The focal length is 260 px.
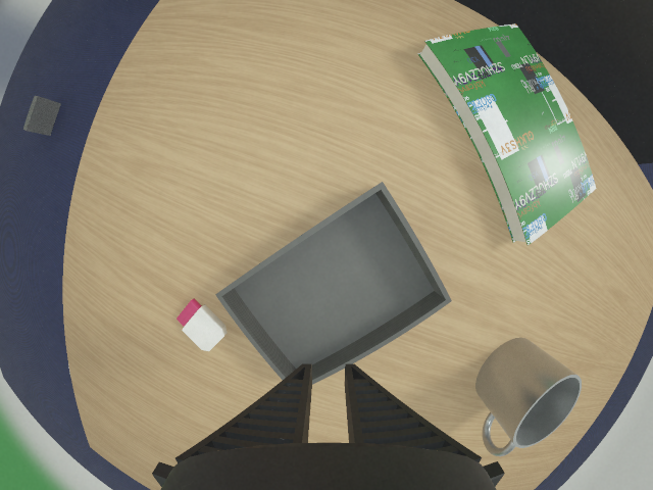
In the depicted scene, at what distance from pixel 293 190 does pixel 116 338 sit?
0.899 ft

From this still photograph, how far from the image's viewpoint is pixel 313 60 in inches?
7.50

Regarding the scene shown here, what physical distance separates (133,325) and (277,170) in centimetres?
23.0

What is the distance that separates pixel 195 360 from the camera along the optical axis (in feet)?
0.745

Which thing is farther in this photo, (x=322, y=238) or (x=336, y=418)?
(x=336, y=418)

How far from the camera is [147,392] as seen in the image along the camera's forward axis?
0.778 ft

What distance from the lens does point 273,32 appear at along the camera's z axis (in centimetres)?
18.7

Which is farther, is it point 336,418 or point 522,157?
point 336,418

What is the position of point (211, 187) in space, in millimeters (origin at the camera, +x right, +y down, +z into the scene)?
(-98, -49, 206)

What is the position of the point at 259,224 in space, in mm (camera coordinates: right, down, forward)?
(-55, -17, 209)

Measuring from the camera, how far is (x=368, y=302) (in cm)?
21.1

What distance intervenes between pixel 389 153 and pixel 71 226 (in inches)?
14.55

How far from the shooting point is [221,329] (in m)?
0.211

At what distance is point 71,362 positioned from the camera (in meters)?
0.241

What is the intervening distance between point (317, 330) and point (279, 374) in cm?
5.0

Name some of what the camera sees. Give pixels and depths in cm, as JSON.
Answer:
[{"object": "mug", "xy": [518, 391], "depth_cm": 15.8}, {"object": "plug", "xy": [201, 325], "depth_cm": 21.0}, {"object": "book", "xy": [513, 125], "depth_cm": 17.0}, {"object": "tray", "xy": [338, 289], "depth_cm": 21.1}]

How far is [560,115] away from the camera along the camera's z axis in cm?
16.5
